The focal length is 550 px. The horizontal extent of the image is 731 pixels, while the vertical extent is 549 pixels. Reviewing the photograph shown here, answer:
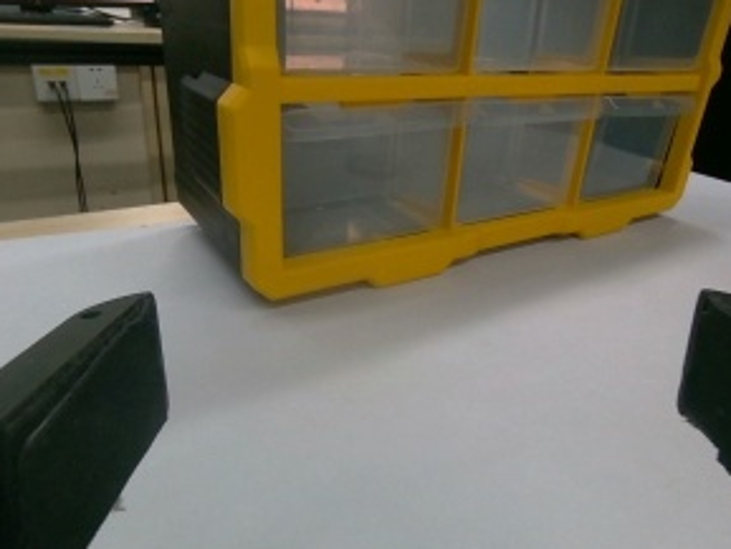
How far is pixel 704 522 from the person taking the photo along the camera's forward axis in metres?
0.19

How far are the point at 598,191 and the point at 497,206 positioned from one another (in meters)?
0.11

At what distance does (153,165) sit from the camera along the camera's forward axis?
1.36 m

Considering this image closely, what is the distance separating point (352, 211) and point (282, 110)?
0.248 feet

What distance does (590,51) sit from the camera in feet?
1.19

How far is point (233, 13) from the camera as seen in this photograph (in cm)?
23.4

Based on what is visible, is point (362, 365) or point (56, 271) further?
point (56, 271)

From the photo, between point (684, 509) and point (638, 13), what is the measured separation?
32.9 centimetres

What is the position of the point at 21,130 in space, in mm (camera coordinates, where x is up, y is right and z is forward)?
(313, -749, 1190)

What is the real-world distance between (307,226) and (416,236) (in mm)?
74

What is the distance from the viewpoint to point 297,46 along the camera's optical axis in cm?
26.0

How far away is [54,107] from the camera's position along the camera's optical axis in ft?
3.95

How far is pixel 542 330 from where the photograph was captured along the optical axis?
0.980 ft

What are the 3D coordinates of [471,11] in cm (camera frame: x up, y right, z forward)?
(14.3, 5.8, 29.9)

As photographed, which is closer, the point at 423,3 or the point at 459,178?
the point at 423,3

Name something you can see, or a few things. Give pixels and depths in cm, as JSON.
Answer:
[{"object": "white power socket", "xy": [74, 84], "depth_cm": 118.7}]

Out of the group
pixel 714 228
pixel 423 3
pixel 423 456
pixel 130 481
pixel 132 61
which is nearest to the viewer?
pixel 130 481

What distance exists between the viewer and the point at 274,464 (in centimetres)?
20.1
